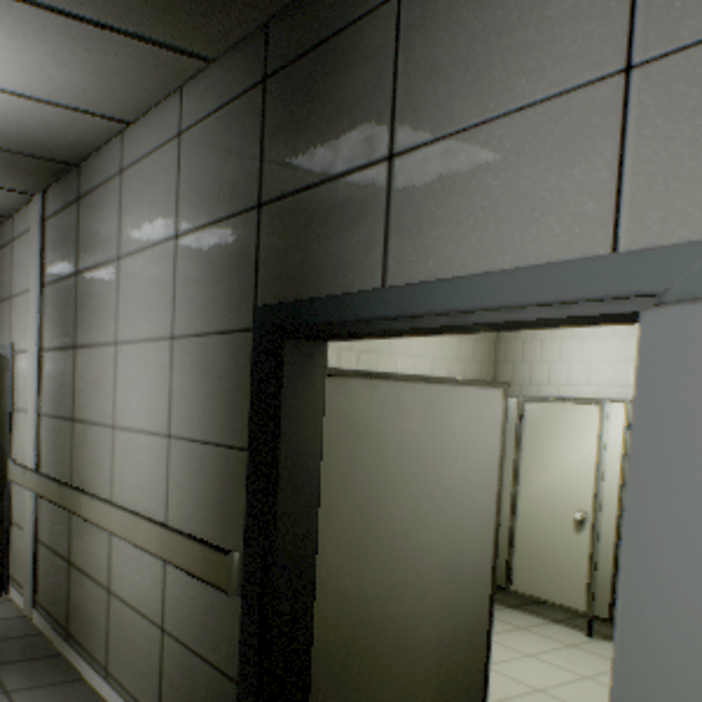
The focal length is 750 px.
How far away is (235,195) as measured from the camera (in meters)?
3.26

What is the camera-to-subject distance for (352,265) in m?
2.55

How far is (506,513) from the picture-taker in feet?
22.3

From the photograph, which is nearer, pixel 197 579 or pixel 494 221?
pixel 494 221

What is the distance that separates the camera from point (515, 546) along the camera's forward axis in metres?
6.68

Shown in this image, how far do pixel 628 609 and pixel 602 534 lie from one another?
15.9 feet

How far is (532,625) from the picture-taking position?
6.21 m

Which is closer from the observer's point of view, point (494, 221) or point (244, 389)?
point (494, 221)

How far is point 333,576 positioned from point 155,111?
2.56 meters

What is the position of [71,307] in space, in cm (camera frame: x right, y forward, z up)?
(-191, 510, 26)

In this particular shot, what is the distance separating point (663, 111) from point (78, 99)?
313 centimetres

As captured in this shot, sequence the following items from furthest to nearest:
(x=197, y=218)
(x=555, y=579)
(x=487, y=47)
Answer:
(x=555, y=579), (x=197, y=218), (x=487, y=47)

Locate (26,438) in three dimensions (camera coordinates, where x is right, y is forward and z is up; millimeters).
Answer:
(-2598, 5833, -726)

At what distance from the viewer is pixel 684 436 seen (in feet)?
4.63

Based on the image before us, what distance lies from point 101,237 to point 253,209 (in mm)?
1908

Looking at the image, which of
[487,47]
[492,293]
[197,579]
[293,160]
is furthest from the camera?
[197,579]

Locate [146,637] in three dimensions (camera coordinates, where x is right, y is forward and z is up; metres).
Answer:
(-1.09, 3.75, -1.53)

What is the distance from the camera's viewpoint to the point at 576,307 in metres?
1.81

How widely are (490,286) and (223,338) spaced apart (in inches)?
61.3

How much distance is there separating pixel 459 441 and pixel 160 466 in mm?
1508

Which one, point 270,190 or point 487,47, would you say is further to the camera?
point 270,190

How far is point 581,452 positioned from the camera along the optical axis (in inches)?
246

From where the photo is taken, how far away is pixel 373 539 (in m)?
3.26
